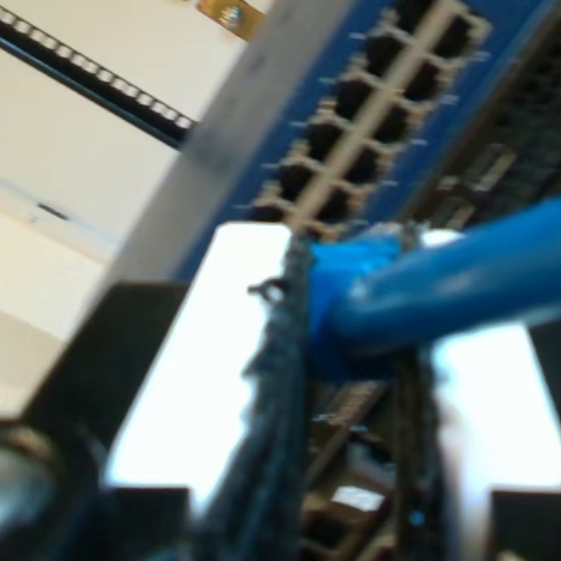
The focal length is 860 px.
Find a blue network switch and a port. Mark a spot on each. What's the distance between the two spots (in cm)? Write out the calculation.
Blue network switch: at (401, 20), depth ≈ 24.0 cm
Port: at (382, 51), depth ≈ 24.2 cm
Gap across the image ≈ 0.9 cm
Depth gap = 24.2 − 24.0 = 0.2 cm
Straight-line distance = √(gap across the image² + depth gap²) = √(0.9² + 0.2²) = 0.9 cm
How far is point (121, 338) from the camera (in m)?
0.08
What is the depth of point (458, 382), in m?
0.08
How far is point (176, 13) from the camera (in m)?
2.77
